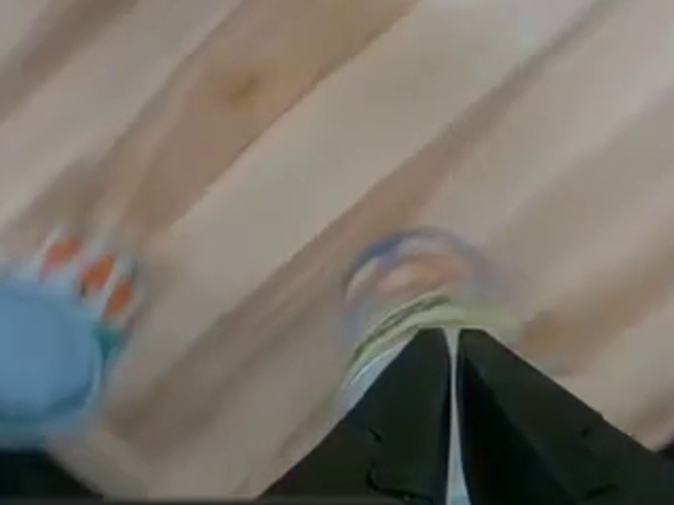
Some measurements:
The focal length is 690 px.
How far from the camera would you say the spot at x=459, y=144 is in millimeters? No need to be exact.
~271 millimeters
distance from camera to the spot at x=550, y=269 in millimeters? No need to be exact.
~290 millimeters
Estimate how far from the lens the spot at x=22, y=77 is. Give it in millimeters. No need to be exact.
~266 millimeters
In this picture, how far from the camera is the spot at x=110, y=421 in millimeters? No need to be exact.
~322 millimeters
